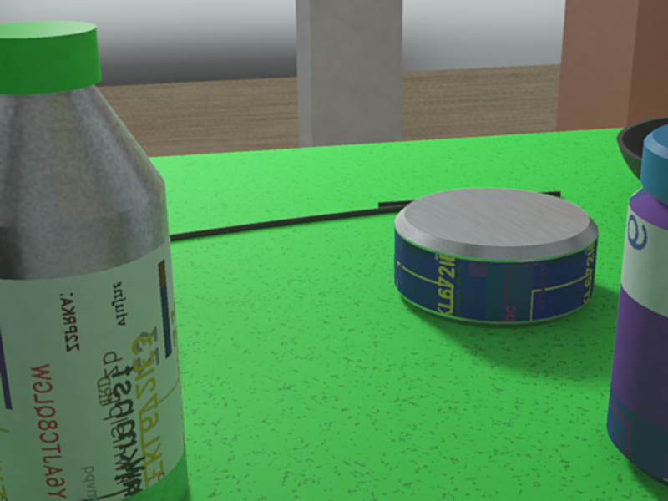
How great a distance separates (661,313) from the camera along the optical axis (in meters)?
0.261

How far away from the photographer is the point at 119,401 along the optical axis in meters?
0.244

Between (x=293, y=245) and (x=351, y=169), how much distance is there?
0.451ft

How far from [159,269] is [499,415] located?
0.437 ft

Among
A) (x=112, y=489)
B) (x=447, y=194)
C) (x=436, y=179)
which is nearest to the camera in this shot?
(x=112, y=489)

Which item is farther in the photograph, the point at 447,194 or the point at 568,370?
the point at 447,194

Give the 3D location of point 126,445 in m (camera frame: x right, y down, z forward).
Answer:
(-0.054, 0.051, 0.249)

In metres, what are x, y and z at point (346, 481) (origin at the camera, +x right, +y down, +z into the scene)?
(0.004, 0.069, 0.285)

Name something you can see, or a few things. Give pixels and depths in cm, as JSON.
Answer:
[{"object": "can", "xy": [495, 257], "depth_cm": 36.8}]

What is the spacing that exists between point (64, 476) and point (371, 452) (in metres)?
0.097

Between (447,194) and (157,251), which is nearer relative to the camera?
(157,251)

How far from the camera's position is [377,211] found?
51.4 centimetres

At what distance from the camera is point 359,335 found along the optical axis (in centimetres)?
37.8

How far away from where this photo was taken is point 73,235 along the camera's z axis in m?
0.224

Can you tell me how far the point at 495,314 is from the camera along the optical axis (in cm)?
37.5

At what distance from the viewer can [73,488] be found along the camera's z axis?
246 millimetres

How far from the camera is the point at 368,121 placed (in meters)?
2.694
